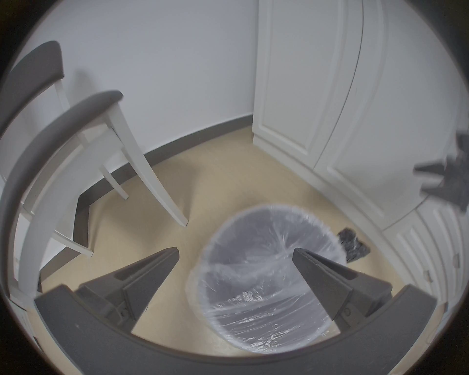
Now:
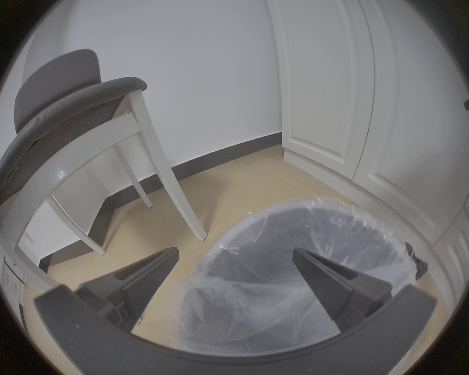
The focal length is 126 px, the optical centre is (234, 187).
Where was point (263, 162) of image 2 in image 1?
[233, 145]
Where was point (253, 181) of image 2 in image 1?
[225, 165]
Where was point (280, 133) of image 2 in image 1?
[251, 115]
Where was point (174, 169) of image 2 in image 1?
[147, 155]
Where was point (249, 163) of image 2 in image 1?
[220, 146]
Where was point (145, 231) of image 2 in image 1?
[128, 224]
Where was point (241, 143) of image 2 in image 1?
[213, 125]
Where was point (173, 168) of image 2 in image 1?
[145, 155]
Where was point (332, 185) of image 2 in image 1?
[295, 171]
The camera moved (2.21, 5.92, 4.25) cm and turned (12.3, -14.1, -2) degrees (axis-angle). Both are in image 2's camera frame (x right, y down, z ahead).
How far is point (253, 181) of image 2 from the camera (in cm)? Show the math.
Match in image 1: (225, 165)
Lens distortion: small
Without the rotation = (225, 165) rotated by (-12.3, 14.1, 2) degrees = (257, 193)
Parallax in y = 193 − 181 = 12 px
Pixels from centre = 193 − 187 = 6 px
Depth = (focal length × move down − pixels from centre × move ahead) ÷ parallax = (126 × 5.92 − 6 × 4.25) ÷ 12 = (745.92 − 25.5) ÷ 12 = 720.42 ÷ 12 = 60.0 cm
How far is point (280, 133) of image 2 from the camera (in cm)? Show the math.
Match in image 1: (251, 115)
Lens distortion: too large to triangulate
Depth by eye ≈ 84.6 cm
